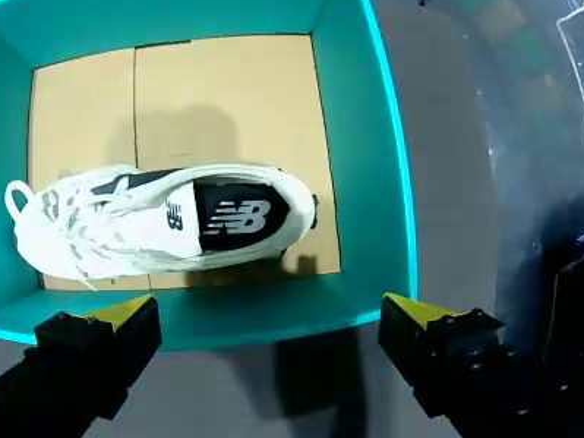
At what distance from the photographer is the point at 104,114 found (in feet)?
0.921

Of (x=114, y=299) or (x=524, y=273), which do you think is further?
(x=524, y=273)

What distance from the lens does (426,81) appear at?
38.3 cm

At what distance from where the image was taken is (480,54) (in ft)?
4.564

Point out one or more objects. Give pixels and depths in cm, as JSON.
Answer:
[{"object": "white shoe", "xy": [176, 219], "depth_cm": 21.0}, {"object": "cardboard floor", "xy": [221, 101], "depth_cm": 31.2}]

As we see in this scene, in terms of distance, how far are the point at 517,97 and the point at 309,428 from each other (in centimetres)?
205.7

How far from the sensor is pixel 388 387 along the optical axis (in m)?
0.373

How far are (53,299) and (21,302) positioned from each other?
0.037m

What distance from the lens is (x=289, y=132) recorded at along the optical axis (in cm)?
33.0

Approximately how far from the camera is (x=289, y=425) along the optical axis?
34.2 cm

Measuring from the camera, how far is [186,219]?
210mm

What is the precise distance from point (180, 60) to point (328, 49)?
0.539 ft

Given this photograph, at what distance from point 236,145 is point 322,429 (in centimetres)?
38.4

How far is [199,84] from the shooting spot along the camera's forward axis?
0.305 meters

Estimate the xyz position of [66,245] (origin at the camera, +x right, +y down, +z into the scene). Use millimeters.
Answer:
(-188, 27, 211)

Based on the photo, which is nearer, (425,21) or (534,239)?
(425,21)

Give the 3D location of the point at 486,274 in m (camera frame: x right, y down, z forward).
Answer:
(0.306, 0.094, 0.414)

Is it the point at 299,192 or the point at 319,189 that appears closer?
the point at 299,192
